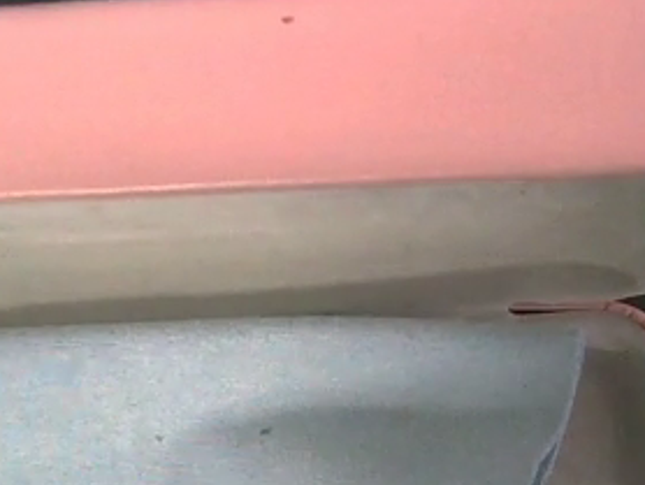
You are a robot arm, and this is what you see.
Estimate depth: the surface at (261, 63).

6.3 centimetres

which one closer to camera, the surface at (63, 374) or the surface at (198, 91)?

The surface at (198, 91)

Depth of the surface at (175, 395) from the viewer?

12.7 centimetres

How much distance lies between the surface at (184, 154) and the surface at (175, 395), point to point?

7.0 centimetres

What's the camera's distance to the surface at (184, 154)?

6.4 centimetres

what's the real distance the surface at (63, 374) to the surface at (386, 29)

8.6 centimetres

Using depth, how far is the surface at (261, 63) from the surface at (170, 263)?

4.1 centimetres

